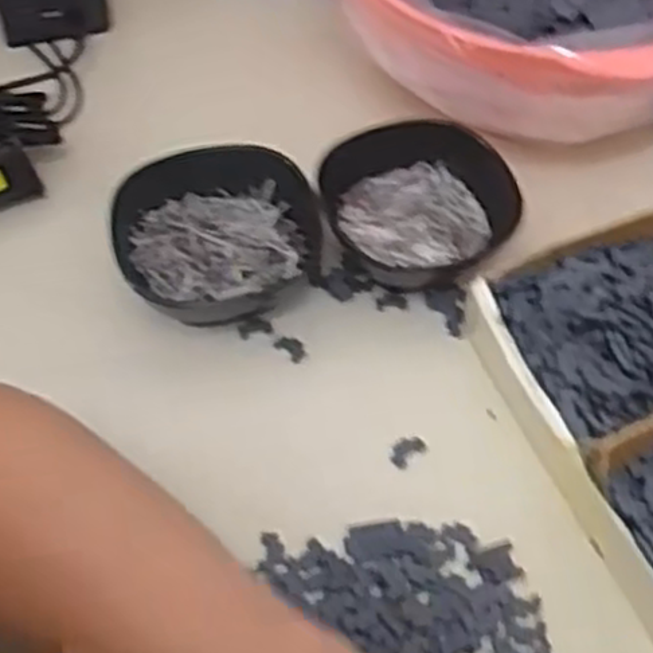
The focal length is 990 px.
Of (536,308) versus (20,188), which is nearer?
(536,308)

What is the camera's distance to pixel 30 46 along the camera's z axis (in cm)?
66.9

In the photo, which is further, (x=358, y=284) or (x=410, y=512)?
(x=358, y=284)

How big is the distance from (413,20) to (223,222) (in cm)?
15.4

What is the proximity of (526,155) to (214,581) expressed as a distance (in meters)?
0.350

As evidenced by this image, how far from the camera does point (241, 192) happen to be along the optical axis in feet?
1.849

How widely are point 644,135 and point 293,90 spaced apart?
25.6 cm

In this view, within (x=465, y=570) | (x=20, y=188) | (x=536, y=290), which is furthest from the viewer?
(x=20, y=188)

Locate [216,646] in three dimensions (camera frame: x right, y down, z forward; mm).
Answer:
(-36, 106, 348)

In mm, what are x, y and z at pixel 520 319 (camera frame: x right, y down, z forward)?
(99, -4, 501)

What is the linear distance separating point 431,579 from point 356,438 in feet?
0.269

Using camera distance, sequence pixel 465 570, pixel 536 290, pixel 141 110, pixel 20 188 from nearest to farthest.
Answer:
1. pixel 465 570
2. pixel 536 290
3. pixel 20 188
4. pixel 141 110

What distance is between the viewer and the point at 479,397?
520mm

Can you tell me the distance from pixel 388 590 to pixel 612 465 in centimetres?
11.4

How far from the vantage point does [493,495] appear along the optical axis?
0.490 meters

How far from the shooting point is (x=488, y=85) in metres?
0.545

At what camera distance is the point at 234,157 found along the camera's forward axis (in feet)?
1.841

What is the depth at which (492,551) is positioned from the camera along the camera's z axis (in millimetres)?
468

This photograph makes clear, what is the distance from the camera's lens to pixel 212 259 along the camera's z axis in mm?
531

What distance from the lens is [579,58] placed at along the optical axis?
510 mm

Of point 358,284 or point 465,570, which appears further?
point 358,284

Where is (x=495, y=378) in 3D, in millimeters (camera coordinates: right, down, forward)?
(90, 27, 525)

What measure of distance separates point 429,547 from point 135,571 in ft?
0.517
